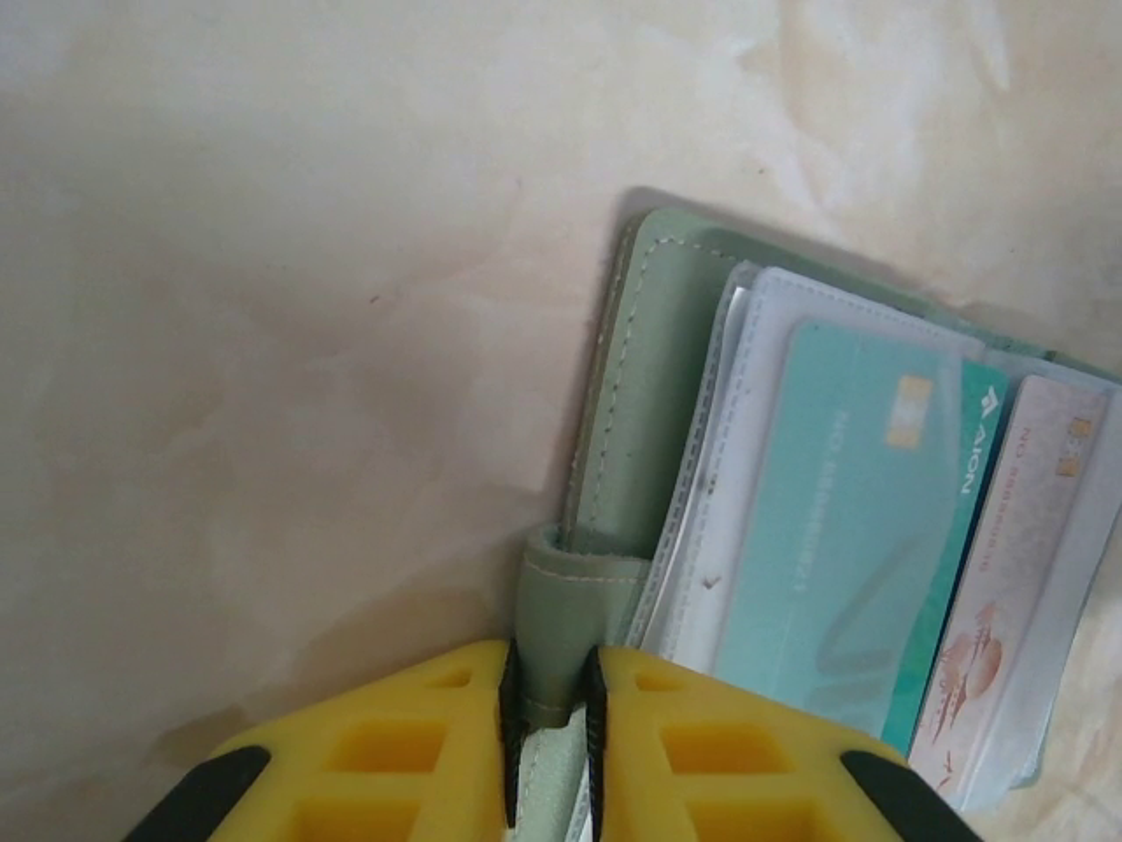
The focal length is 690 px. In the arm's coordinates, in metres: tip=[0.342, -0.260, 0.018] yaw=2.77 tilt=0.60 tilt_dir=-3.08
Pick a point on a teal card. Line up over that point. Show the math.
Teal card: pixel (851, 525)
Where the gripper would land: (555, 678)
Error right in the picture ≈ 0.045 m
Error up in the picture ≈ 0.017 m
Picture right, in the arm's axes = (cos(yaw), sin(yaw)) = (cos(2.77), sin(2.77)) = (-0.932, 0.363)
Picture up, in the arm's axes = (-sin(yaw), cos(yaw)) = (-0.363, -0.932)
Move = error right × picture right + error up × picture up = 0.045 × (-0.932, 0.363) + 0.017 × (-0.363, -0.932) = (-0.048, 0.000) m
New position = tip + move = (0.342, -0.260) + (-0.048, 0.000) = (0.294, -0.260) m
Distance to move = √((-0.048)² + 0.000²) = 0.048 m
Lined up already (within 0.02 m)? 0.048 ≥ 0.02, so no
